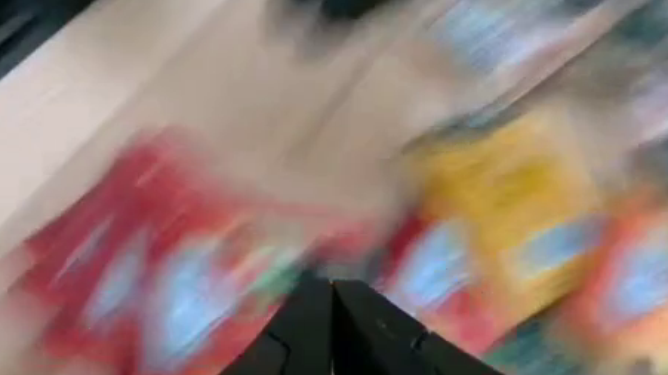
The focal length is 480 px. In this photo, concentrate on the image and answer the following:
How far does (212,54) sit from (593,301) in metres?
0.164

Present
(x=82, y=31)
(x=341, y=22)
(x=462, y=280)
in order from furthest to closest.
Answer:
(x=82, y=31), (x=462, y=280), (x=341, y=22)

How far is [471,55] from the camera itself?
21.0cm

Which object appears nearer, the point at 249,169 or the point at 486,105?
the point at 249,169

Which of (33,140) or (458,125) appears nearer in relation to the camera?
(33,140)

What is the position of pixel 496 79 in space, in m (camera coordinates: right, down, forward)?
(0.065, -0.044, 0.206)

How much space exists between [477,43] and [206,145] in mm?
121

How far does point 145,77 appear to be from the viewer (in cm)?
18.2

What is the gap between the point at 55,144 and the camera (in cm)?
16.3

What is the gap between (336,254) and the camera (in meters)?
0.163

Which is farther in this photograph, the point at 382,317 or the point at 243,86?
the point at 243,86

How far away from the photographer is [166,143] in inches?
6.73

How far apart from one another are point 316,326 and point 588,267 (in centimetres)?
13.0

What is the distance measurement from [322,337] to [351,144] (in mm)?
119

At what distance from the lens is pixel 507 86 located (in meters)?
0.206

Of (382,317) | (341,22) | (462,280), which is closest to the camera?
(382,317)

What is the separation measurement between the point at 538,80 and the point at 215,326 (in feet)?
0.535

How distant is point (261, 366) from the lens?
62 millimetres

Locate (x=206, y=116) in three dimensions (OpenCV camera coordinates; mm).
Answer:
(-48, -27, 179)

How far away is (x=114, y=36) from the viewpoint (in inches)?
7.43

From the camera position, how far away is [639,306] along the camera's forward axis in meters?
0.168

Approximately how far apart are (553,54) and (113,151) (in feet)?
0.595

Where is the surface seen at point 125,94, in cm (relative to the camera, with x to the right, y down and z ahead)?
(-8.0, -3.6, 17.7)
